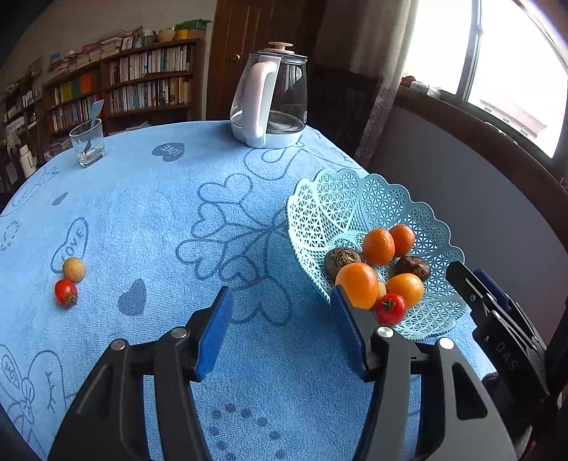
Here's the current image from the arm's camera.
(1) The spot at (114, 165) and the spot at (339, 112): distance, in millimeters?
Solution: 1091
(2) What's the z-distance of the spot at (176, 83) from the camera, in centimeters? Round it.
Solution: 119
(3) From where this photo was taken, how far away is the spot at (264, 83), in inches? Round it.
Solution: 10
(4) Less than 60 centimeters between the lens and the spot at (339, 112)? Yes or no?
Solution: no
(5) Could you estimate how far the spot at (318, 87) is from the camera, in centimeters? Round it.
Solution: 107
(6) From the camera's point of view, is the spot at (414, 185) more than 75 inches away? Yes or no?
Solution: no
